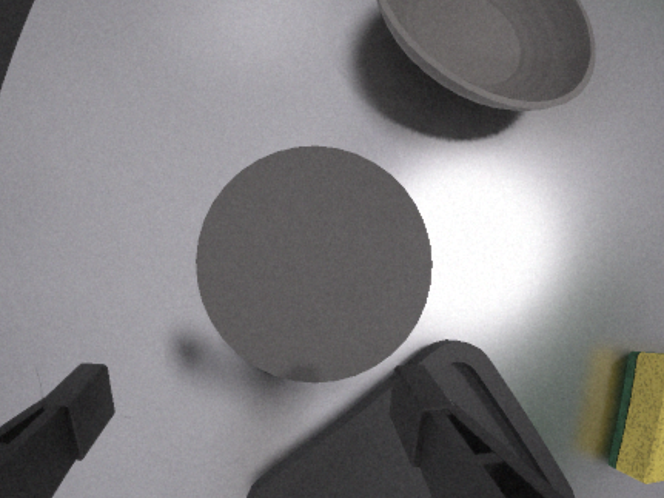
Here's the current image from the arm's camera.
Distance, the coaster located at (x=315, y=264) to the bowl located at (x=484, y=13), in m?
It's about 0.154 m.
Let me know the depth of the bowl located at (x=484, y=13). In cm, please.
The camera is 18.9 cm from the bowl located at (x=484, y=13).
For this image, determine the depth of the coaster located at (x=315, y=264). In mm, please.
Estimated at 165 mm.
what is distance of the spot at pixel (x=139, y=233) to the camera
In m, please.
That's 0.163 m.
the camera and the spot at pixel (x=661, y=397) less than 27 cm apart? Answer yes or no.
Yes.
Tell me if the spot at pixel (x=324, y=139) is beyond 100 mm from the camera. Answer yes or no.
Yes.
